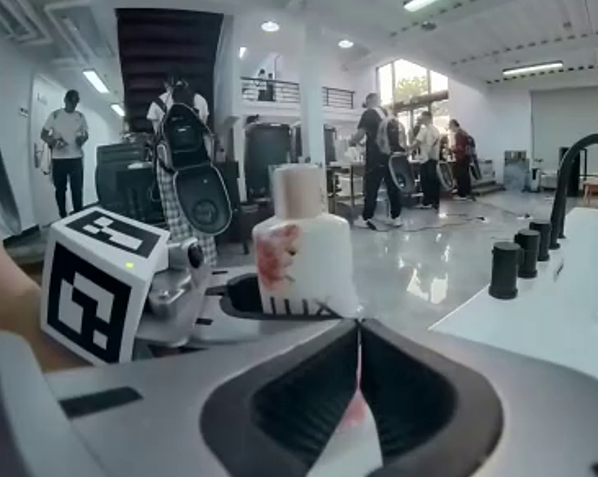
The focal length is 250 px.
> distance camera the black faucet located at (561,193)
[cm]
37.9
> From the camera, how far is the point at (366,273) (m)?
1.789
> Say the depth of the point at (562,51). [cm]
187.8
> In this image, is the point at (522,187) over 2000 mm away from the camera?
Yes.
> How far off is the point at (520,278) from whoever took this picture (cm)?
34.6
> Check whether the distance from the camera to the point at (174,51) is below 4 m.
Yes.
